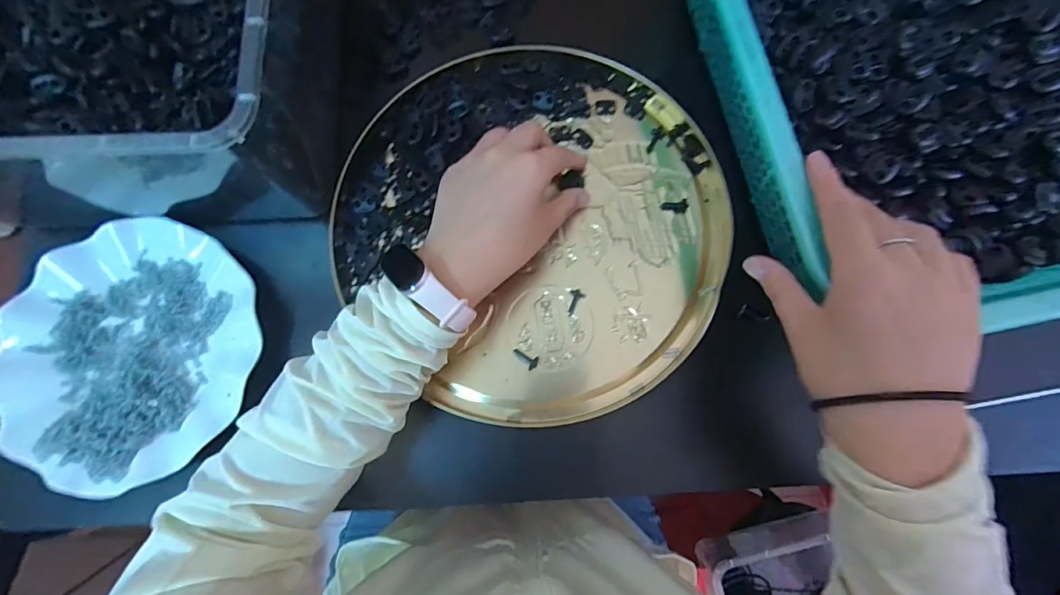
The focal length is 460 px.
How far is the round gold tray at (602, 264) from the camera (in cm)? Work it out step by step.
Edges: (331, 234), (733, 234)
Actual span ≈ 31.5 cm
Span in pixels = 733 - 331 = 402 px
Distance from the camera = focal length × actual span / span in pixels = 460 × 31.5 / 402 = 36.0 cm
